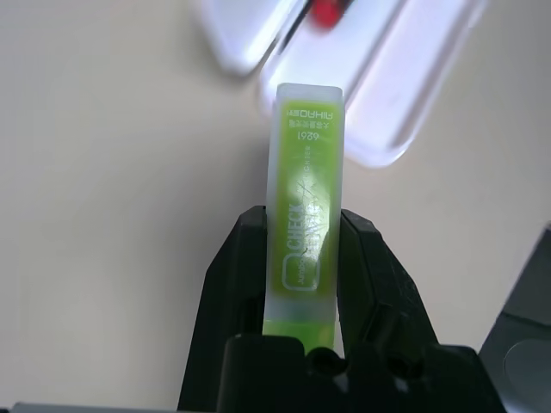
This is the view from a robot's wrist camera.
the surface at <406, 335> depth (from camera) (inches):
2.8
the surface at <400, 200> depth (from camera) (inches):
6.9
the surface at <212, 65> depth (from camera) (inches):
7.4
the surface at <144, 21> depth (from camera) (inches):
7.6
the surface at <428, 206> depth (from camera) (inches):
6.9
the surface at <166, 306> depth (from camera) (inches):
6.5
